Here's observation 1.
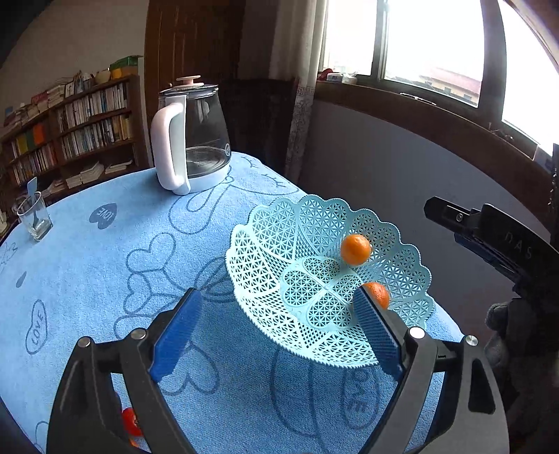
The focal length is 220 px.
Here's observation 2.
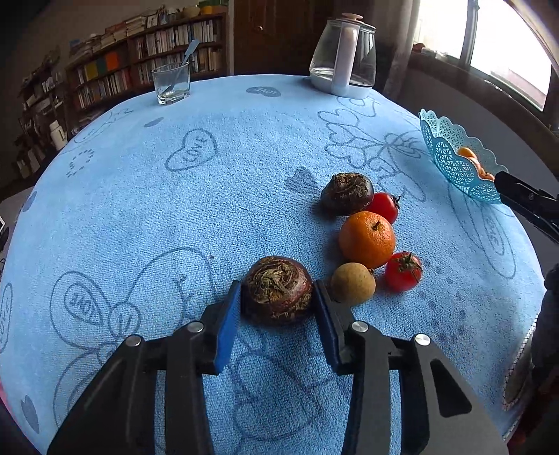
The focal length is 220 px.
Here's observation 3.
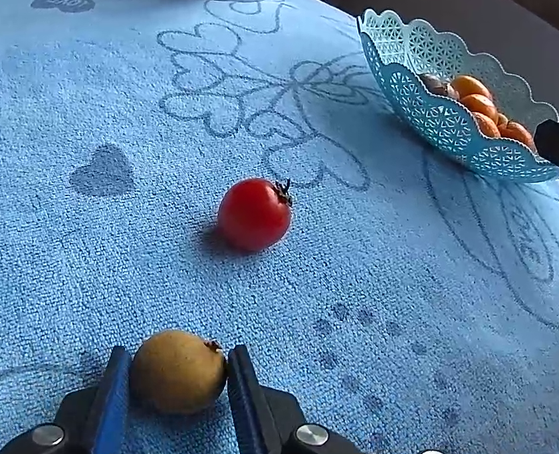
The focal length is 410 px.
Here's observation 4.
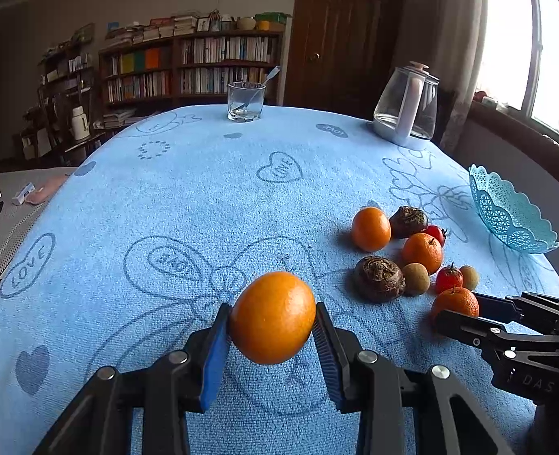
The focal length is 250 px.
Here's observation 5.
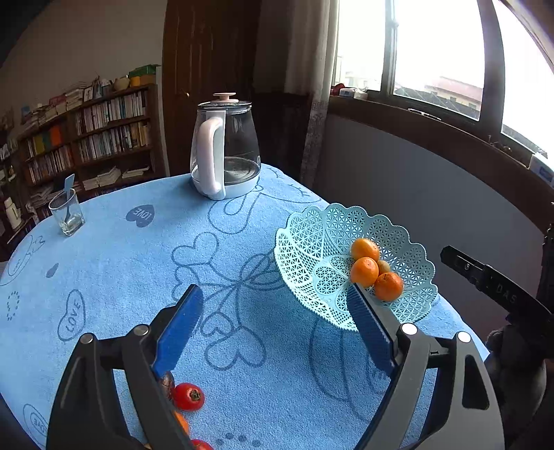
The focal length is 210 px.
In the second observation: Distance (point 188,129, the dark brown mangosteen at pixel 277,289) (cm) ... 24.1
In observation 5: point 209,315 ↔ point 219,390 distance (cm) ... 8.8
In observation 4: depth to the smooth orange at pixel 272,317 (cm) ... 9.4
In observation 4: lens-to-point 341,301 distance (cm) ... 17.0
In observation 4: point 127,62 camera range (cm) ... 153.9
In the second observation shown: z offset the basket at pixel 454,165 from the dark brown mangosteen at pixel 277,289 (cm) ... 7.7
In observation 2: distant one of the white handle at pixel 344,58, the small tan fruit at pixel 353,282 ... white handle
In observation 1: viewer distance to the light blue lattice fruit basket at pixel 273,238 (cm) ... 25.7
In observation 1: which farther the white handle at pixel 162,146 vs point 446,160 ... point 446,160
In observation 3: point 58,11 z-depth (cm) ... 30.4
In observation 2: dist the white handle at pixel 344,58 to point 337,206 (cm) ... 32.5
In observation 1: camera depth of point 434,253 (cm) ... 56.7
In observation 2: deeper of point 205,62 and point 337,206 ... point 205,62
